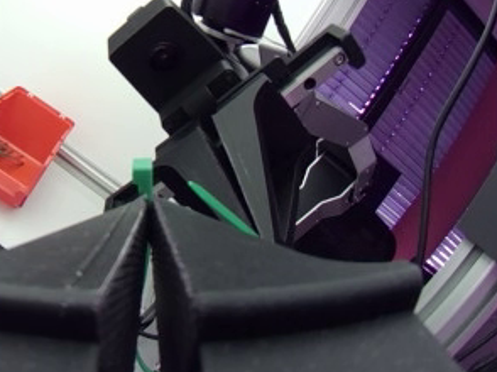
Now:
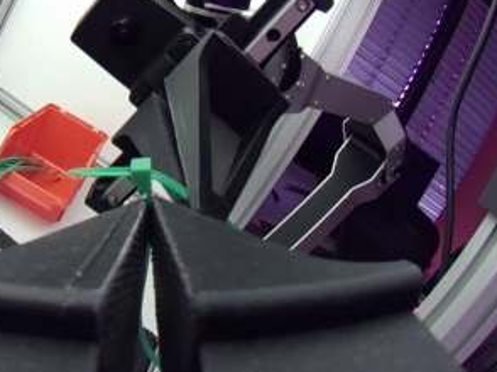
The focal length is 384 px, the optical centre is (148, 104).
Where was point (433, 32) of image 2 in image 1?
[404, 44]
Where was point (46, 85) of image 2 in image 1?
[16, 68]
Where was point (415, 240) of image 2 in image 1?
[370, 245]
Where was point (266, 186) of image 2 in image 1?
hidden
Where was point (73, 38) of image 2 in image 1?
moved
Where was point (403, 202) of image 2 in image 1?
[362, 209]
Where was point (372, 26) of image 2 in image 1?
hidden
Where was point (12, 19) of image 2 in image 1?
out of view
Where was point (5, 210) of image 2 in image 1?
out of view
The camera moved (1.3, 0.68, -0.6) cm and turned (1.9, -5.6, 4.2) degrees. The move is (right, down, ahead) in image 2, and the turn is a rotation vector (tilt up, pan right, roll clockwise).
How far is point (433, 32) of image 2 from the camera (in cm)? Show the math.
Same point in image 1: (404, 44)
Lens distortion: too large to triangulate
Depth by eye ≈ 205.9 cm
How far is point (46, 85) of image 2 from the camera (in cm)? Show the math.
Same point in image 1: (16, 68)
Lens distortion: too large to triangulate
Depth by eye ≈ 91.9 cm
